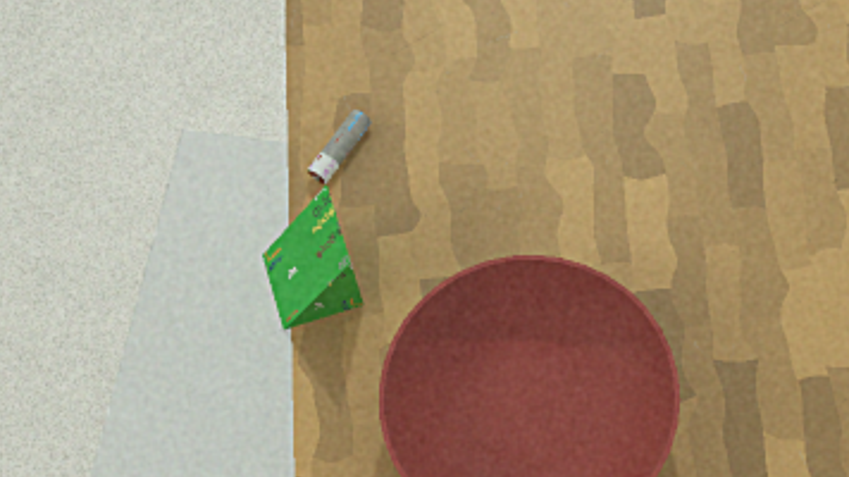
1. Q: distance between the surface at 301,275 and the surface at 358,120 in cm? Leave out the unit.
11.4
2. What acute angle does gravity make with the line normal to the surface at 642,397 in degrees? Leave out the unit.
43
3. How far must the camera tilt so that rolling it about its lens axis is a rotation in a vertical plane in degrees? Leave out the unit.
67
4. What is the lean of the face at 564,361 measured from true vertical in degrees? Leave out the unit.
86
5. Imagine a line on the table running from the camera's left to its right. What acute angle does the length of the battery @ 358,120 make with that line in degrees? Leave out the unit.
56
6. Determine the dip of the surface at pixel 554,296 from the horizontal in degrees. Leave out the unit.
47
